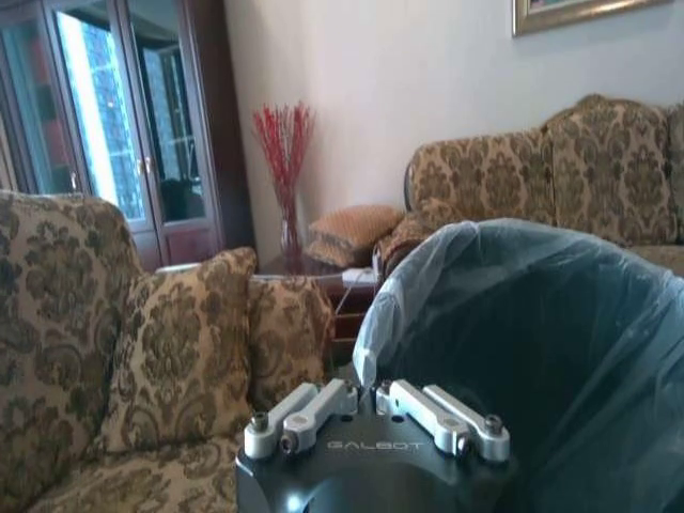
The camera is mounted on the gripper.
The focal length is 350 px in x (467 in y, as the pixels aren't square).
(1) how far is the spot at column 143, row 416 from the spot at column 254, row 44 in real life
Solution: 2.06 m.
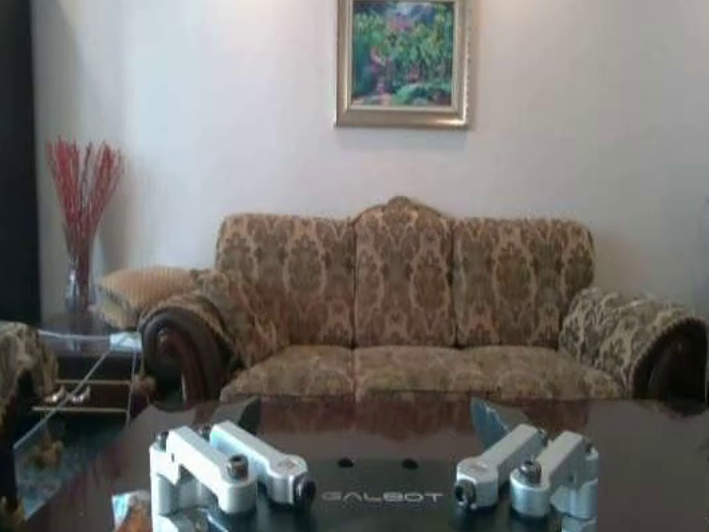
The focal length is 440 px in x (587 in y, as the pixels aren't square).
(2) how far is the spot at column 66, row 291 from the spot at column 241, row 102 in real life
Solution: 1.41 m.
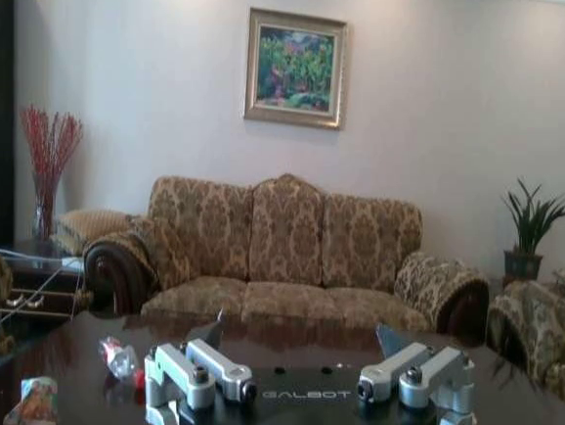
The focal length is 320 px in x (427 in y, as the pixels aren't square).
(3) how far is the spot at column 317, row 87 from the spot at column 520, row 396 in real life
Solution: 2.14 m.
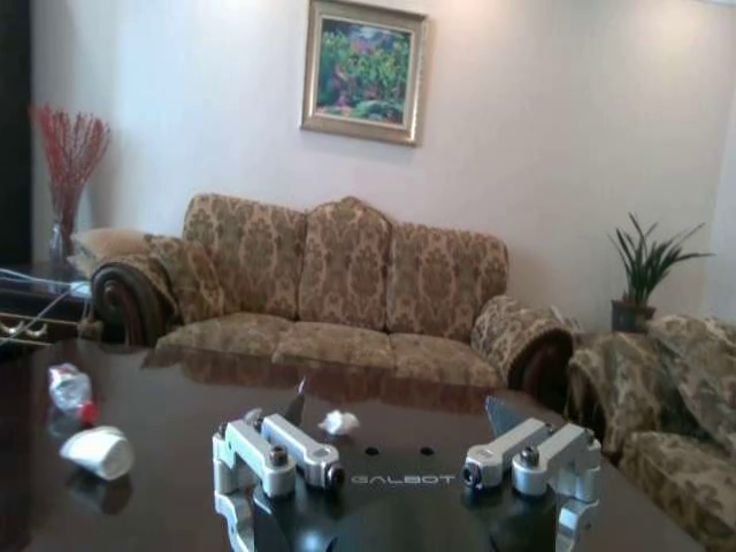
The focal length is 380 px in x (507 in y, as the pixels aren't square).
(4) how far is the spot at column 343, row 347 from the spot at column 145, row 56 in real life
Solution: 2.13 m.
